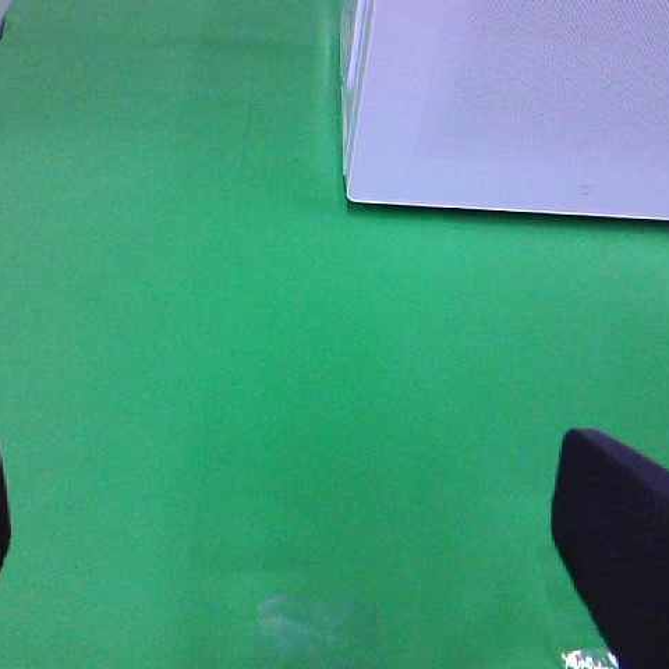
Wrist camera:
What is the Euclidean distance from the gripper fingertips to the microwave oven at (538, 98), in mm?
401
